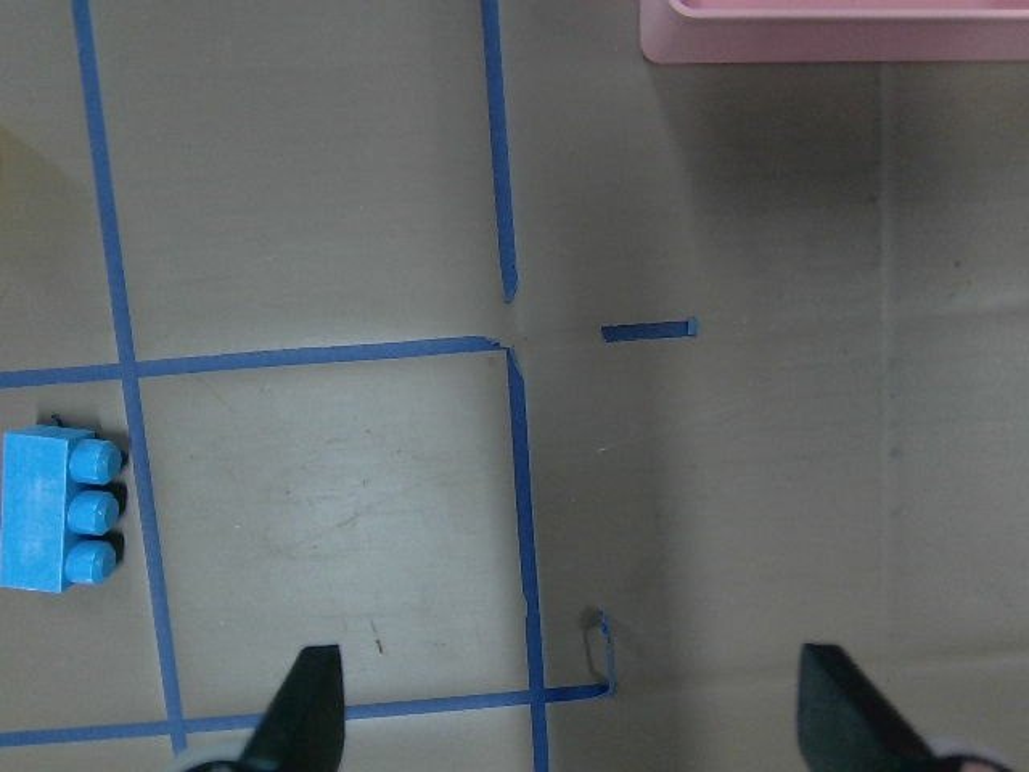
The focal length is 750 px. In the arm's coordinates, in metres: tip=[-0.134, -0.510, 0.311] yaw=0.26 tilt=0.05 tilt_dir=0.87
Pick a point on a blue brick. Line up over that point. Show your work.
Blue brick: pixel (52, 462)
Spot straight below the gripper: (520, 438)
Error right in the image ≈ -0.277 m
Error up in the image ≈ -0.002 m
Image right, in the arm's axes = (cos(yaw), sin(yaw)) = (cos(0.26), sin(0.26)) = (0.966, 0.257)
Image up, in the arm's axes = (-sin(yaw), cos(yaw)) = (-0.257, 0.966)
Move = error right * image right + error up * image up = -0.277 * (0.966, 0.257) + (-0.002) * (-0.257, 0.966) = (-0.267, -0.073) m
Goal = tip + move = (-0.134, -0.510) + (-0.267, -0.073) = (-0.401, -0.583) m
Length of the move = sqrt((-0.267)^2 + (-0.073)^2) = 0.277 m
Lined up before moving (within 0.02 m)? 0.277 >= 0.02, so no
